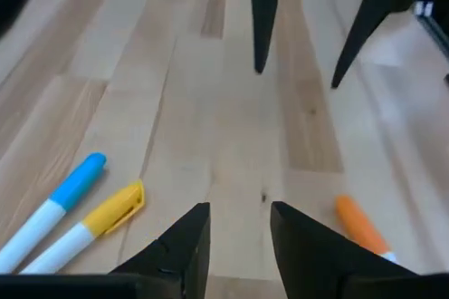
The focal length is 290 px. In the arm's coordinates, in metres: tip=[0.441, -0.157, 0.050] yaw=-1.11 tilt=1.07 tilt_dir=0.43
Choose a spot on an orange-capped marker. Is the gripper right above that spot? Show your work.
Orange-capped marker: at (366, 236)
Spot straight below the gripper: (231, 272)
Error right in the picture: about 0.073 m
Error up in the picture: about 0.016 m
Picture right, in the arm's axes = (cos(yaw), sin(yaw)) = (cos(-1.11), sin(-1.11)) = (0.445, -0.896)
Picture up, in the arm's axes = (-sin(yaw), cos(yaw)) = (0.896, 0.445)
Move = error right * picture right + error up * picture up = 0.073 * (0.445, -0.896) + 0.016 * (0.896, 0.445) = (0.047, -0.058) m
Goal = tip + move = (0.441, -0.157) + (0.047, -0.058) = (0.488, -0.215) m
Distance to move = sqrt(0.047^2 + (-0.058)^2) = 0.075 m
Lined up (within 0.02 m)? 0.075 >= 0.02, so no
